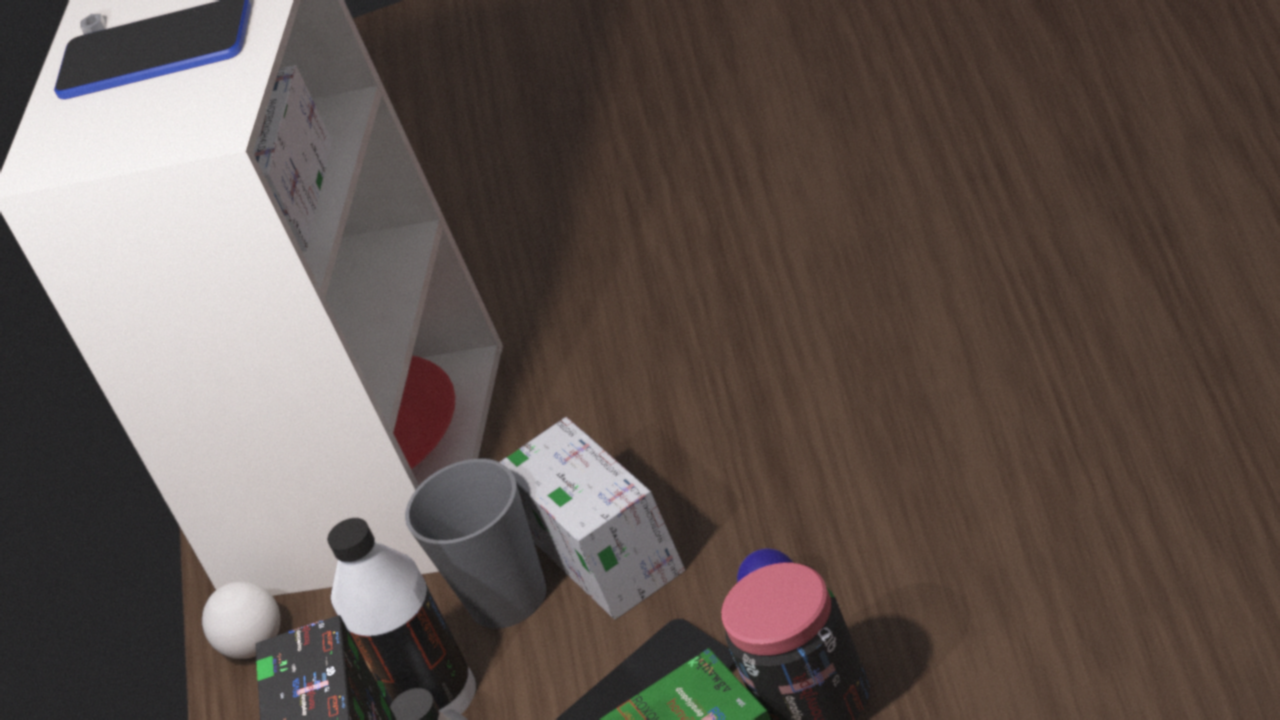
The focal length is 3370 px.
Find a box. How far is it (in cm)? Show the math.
Pixel: (593, 518)
Opposite edges: (536, 437), (647, 596)
Size in pixels = √((647 − 536)² + (596 − 437)²) = 194 px
Real size ≈ 14.2 cm
Distance from the camera = focal length × real size ÷ size in pixels = 3370 × 14.2 ÷ 194 = 246.7 cm
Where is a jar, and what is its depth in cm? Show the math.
Pixel: (794, 645)
Opposite edges: (739, 671), (847, 628)
Size in pixels = √((847 − 739)² + (671 − 628)²) = 116 px
Real size ≈ 7.7 cm
Distance from the camera = focal length × real size ÷ size in pixels = 3370 × 7.7 ÷ 116 = 223.7 cm
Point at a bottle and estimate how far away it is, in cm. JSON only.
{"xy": [396, 618], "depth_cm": 230.3}
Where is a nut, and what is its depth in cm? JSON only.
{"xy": [92, 23], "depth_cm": 241.7}
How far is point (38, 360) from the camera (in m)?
4.093
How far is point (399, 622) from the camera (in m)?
2.306
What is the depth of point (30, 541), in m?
3.835
